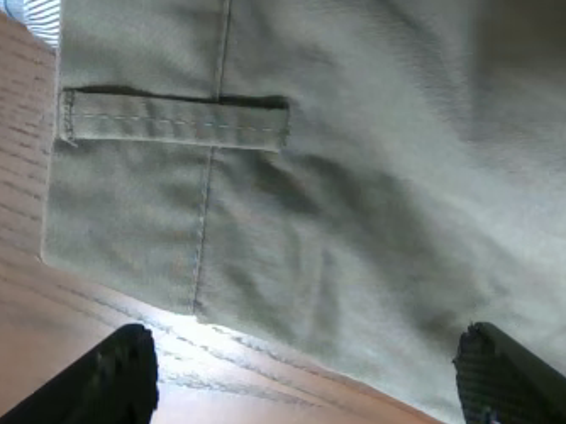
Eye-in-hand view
How far is the khaki garment located at x=453, y=77 displaced sideways from the gripper fingers? Reply in plain English. I'd say 4.3 cm right.
How far forward of the tool tip is the khaki garment located at x=453, y=77, along the tool axis? Reply in plain English. I'd say 8.5 cm.
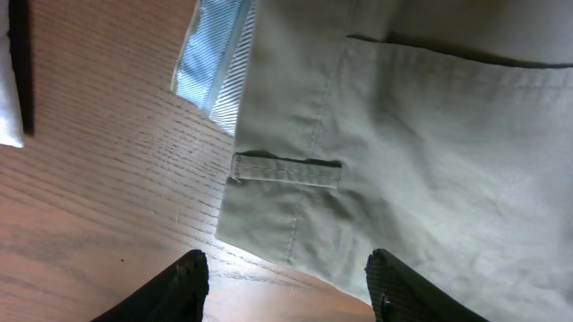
How far is the khaki garment located at x=405, y=139 displaced sideways from the gripper fingers? Reply in plain English. I'd say 6.9 cm right.
How far forward of the tool tip is the khaki garment located at x=405, y=139, along the tool axis? Reply in plain English. I'd say 8.9 cm.
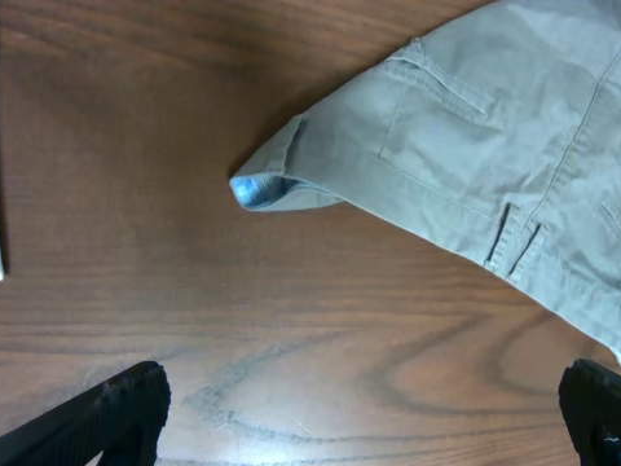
How far is the khaki garment located at x=551, y=137 displaced sideways from the gripper fingers? Reply in plain English. I'd say 15.8 cm right.
How far forward of the tool tip is the khaki garment located at x=551, y=137, along the tool axis? Reply in plain English. I'd say 28.6 cm.
